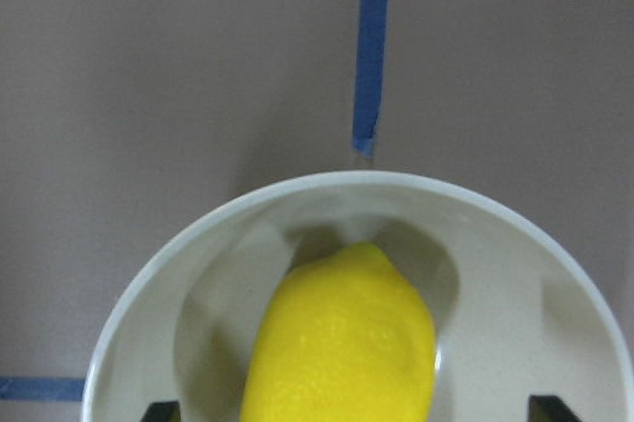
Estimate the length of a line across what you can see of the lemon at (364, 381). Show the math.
Real size ≈ 5.6 cm
Edge pixels: (251, 357), (431, 395)
Size in the image = √((431 − 251)² + (395 − 357)²) = 184 px
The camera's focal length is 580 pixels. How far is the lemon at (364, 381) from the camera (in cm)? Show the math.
Distance from the camera = focal length × real size ÷ size in the image = 580 × 5.6 ÷ 184 = 17.7 cm
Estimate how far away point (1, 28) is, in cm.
21.0
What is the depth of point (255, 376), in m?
0.178
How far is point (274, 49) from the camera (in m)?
0.211
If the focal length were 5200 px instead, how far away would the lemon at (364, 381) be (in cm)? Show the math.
Distance from the camera = focal length × real size ÷ size in the image = 5200 × 5.6 ÷ 184 = 158.3 cm
